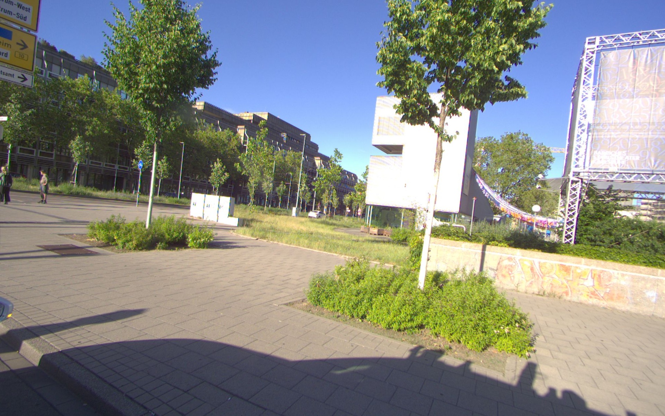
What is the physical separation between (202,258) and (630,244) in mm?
14473

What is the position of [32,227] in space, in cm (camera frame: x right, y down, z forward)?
(-809, 26, 915)

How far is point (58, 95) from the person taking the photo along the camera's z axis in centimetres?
4778

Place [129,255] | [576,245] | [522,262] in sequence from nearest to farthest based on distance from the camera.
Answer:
[129,255]
[522,262]
[576,245]

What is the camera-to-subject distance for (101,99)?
53467 millimetres

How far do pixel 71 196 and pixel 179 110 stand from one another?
23949 millimetres

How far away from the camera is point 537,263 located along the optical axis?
7.76m

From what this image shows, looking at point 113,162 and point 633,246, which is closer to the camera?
point 633,246

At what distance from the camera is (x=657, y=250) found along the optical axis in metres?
12.2

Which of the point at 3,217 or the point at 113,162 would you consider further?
the point at 113,162

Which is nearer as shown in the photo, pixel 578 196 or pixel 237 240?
pixel 237 240

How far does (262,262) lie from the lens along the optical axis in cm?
774

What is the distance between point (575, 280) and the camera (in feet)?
24.3

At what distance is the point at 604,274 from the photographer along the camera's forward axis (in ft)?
23.5

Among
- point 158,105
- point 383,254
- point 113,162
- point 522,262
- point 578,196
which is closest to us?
point 522,262

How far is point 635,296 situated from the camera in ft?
22.7

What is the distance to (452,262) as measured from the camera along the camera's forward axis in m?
8.67

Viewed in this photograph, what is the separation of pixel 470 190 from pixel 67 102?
57.0 m

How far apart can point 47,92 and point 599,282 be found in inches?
2468

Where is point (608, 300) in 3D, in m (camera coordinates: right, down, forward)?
(5.71, 1.65, 7.11)

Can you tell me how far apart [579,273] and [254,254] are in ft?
24.5

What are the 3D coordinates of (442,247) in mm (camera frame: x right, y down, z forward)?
(2794, 740, 8790)

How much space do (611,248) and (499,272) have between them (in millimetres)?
8058
